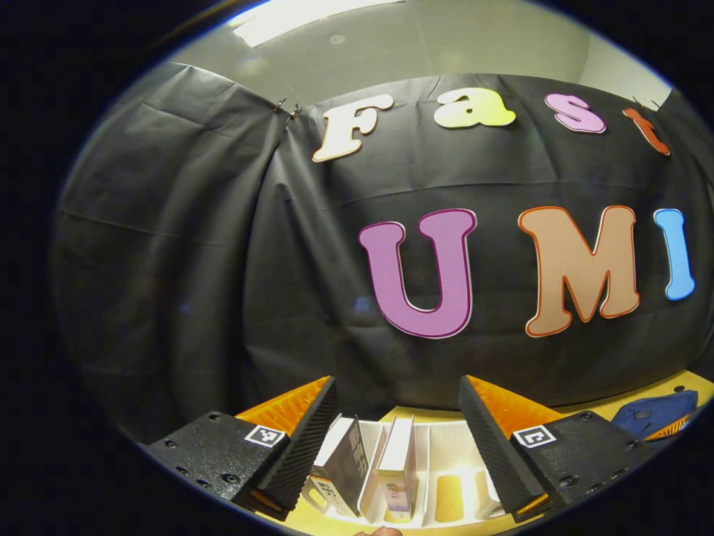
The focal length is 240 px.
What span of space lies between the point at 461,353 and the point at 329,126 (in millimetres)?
861

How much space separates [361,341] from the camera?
620 mm

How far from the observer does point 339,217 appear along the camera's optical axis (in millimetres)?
632

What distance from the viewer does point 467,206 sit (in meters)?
0.455

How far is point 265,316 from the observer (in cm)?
60.3

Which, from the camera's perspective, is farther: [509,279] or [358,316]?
[358,316]

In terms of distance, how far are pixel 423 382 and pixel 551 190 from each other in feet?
2.036

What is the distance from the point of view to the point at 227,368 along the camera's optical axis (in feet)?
1.696

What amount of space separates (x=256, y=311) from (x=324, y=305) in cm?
19.4

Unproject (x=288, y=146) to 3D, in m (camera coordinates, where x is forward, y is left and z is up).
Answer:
(0.723, 0.262, 0.482)

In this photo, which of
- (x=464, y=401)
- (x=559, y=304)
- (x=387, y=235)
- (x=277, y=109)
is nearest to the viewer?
(x=464, y=401)

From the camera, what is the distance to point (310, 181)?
2.209 ft

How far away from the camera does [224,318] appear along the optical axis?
54.2 cm

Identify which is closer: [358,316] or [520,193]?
[520,193]

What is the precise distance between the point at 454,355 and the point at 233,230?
67.0cm

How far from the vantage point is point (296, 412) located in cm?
9.8

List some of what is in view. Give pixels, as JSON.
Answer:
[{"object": "bookshelf", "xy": [445, 461]}]

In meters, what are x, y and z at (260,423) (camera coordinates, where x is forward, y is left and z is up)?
(0.083, 0.050, -0.081)
